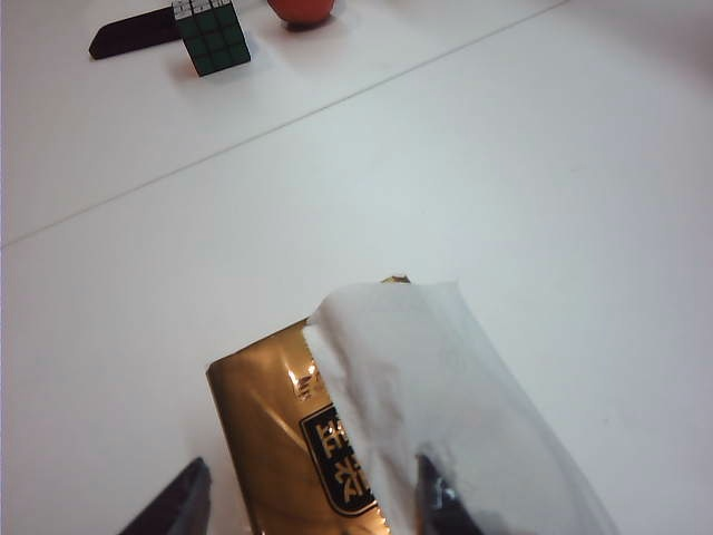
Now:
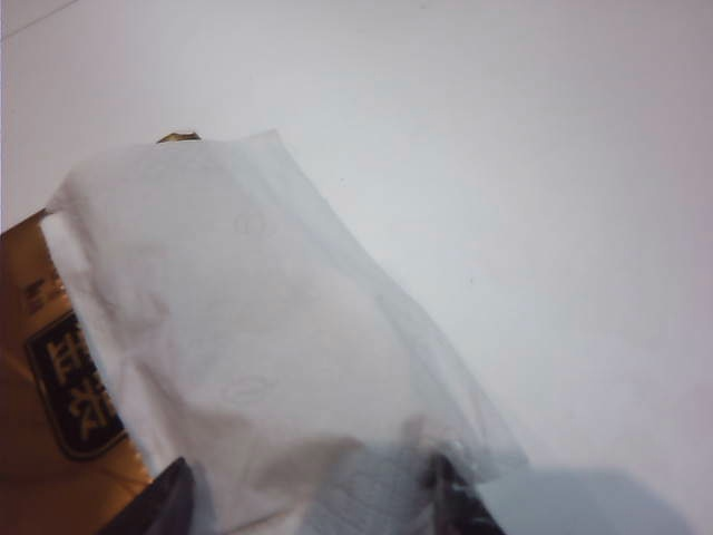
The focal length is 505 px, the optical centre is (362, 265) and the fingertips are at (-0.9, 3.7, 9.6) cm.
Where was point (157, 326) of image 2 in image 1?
[394, 427]
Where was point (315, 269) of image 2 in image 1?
[501, 404]
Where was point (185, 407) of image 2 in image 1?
[416, 494]
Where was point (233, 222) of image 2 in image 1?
[439, 355]
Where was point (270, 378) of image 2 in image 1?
[475, 484]
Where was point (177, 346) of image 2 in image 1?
[409, 445]
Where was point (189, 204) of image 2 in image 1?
[410, 337]
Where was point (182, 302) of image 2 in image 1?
[412, 413]
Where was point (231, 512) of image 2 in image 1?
out of view
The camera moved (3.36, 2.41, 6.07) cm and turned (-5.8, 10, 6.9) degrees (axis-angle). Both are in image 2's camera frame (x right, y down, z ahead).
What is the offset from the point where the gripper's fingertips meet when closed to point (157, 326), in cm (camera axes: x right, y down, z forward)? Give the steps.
Same point in image 1: (394, 427)
Lens distortion: small
Corrected for the turn = (394, 427) rotated by (5.8, -10, -6.9) degrees = (322, 373)
Disparity in x = 322 - 157 = 165 px
Pixels from centre = 322 - 362 = -40 px
Depth = (focal length × move right - pixels from centre × move ahead) / disparity = (505 × 3.36 - (-40) × 6.07) / 165 = (1696.8 - (-242.8)) / 165 = 1939.6 / 165 = 11.8 cm
Right of the camera = (x - centre x) × depth / focal length = (157 - 362) × 11.8 / 505 = -4.8 cm
Down from the camera = (y - centre y) × depth / focal length = (326 - 265) × 11.8 / 505 = 1.4 cm
Offset = (right, down, depth) - fingertips = (-4.8, 1.4, 11.8) - (-0.9, 3.7, 9.6) = (-3.9, -2.3, 2.2) cm
Between the fingers? no
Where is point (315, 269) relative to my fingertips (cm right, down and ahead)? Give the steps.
Same point in image 1: (501, 404)
Lens distortion: small
Corrected for the turn = (501, 404) rotated by (5.8, -10, -6.9) degrees = (420, 335)
Disparity in x = 420 - 315 = 105 px
Pixels from centre = 420 - 362 = 58 px
Depth = (focal length × move right - pixels from centre × move ahead) / disparity = (505 × 3.36 - 58 × 6.07) / 105 = (1696.8 - 352.06) / 105 = 1344.74 / 105 = 12.8 cm
Right of the camera = (x - centre x) × depth / focal length = (315 - 362) × 12.8 / 505 = -1.2 cm
Down from the camera = (y - centre y) × depth / focal length = (269 - 265) × 12.8 / 505 = 0.1 cm
Offset = (right, down, depth) - fingertips = (-1.2, 0.1, 12.8) - (-0.9, 3.7, 9.6) = (-0.3, -3.6, 3.2) cm
Between the fingers? no
